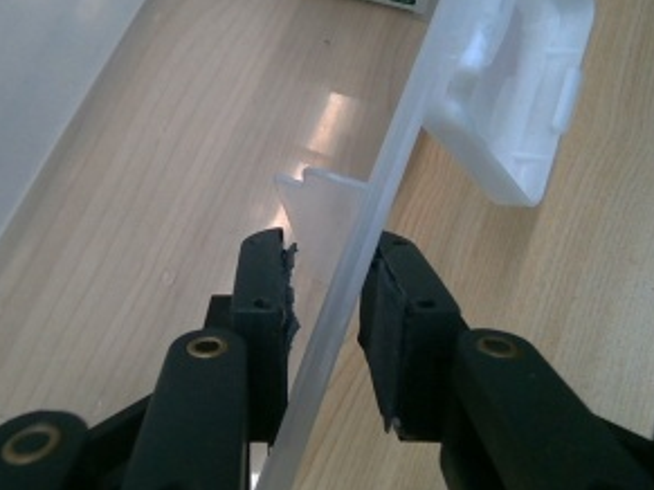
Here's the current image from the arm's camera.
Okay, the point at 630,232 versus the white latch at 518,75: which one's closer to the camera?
white latch at 518,75

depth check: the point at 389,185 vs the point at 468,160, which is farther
point at 468,160

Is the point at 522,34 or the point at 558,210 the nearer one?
point at 522,34

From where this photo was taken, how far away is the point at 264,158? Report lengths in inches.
7.8

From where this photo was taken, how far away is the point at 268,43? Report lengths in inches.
8.3

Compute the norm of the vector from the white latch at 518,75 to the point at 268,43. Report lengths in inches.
4.5

